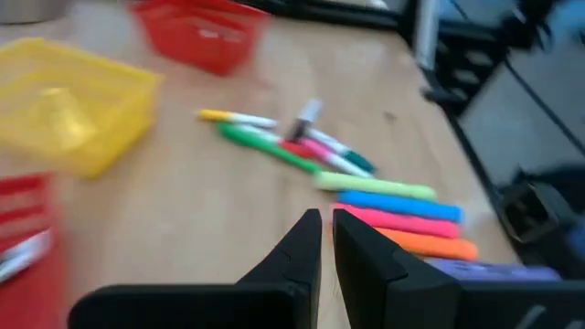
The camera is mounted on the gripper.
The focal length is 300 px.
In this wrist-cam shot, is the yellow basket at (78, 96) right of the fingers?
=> no
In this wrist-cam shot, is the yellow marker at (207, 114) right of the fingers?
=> no
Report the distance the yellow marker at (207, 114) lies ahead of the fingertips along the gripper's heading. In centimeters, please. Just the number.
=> 24.8
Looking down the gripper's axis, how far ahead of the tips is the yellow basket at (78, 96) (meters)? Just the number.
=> 0.246
